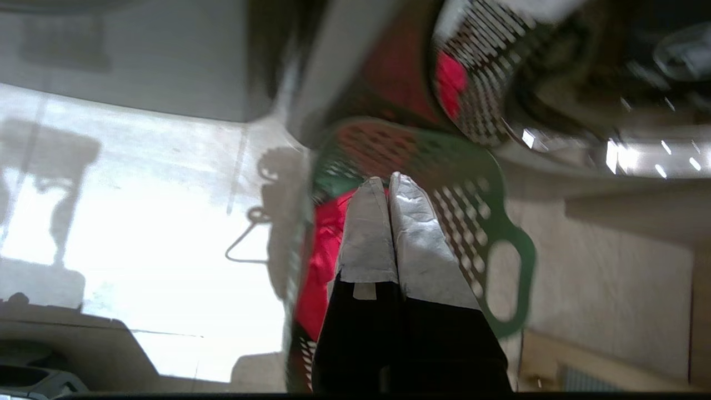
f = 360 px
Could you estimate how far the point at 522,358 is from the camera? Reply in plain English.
That's 82.7 cm.
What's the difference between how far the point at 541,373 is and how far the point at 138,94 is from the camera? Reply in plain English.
The point at 541,373 sits 18.9 cm further back.
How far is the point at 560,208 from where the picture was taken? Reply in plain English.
About 94.4 cm.
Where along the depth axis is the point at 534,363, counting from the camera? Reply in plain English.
Its depth is about 80.0 cm.
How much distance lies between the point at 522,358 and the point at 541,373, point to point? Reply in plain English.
About 5.3 cm.
